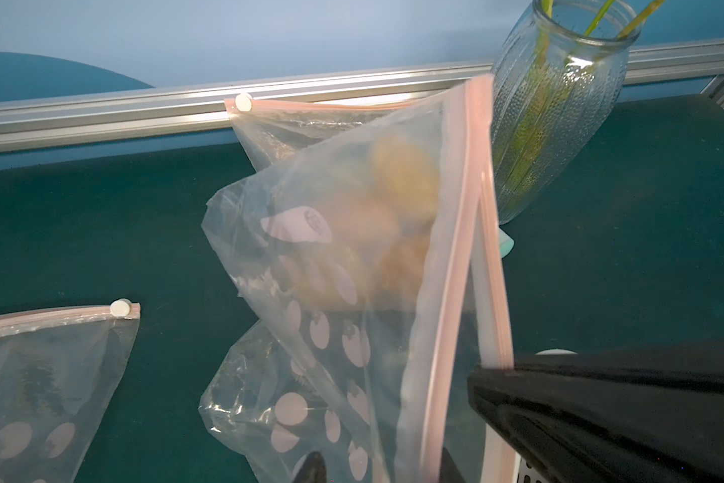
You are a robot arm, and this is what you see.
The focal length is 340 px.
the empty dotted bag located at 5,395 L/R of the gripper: Left
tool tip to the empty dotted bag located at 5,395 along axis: 12.5 cm
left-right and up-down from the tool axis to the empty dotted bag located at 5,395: Left: 28.6 cm; down: 11.6 cm
